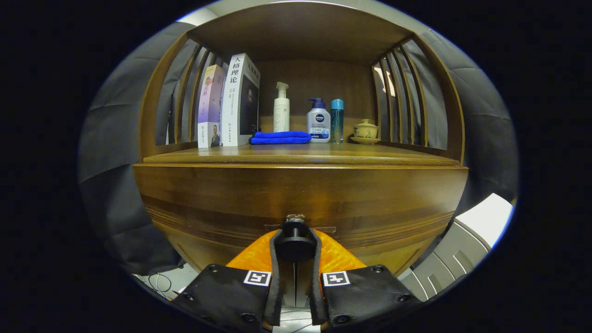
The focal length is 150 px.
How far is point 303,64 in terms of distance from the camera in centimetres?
40.7

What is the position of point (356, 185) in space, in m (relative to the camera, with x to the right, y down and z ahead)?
(0.060, 0.016, 0.151)

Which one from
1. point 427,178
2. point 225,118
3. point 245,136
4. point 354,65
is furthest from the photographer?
point 354,65

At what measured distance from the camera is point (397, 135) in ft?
1.11

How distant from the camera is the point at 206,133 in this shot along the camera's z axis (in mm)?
269

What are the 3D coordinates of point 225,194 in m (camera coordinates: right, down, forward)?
(-0.083, 0.028, 0.156)

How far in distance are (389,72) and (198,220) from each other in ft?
2.02

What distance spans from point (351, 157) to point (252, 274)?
0.15 m

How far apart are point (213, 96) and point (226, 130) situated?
0.11 m

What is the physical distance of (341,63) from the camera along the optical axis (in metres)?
0.40

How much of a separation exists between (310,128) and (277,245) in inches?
12.77

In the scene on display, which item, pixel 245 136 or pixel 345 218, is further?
pixel 245 136

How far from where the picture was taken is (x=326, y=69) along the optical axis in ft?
1.35

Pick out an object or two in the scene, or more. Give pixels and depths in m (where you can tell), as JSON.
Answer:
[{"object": "folded blue cloth", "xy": [280, 137], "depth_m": 0.326}, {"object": "countertop", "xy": [384, 156]}, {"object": "saucer", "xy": [365, 140], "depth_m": 0.385}, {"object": "slim teal bottle", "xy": [337, 119], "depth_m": 0.376}, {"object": "white pump bottle", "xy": [281, 108], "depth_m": 0.359}, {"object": "wooden cabinet", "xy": [300, 194], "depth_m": 0.154}]

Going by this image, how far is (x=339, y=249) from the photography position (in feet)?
0.34

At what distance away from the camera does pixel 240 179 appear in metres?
0.15

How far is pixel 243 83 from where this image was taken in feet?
0.86

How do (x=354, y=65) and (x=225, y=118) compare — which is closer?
(x=225, y=118)
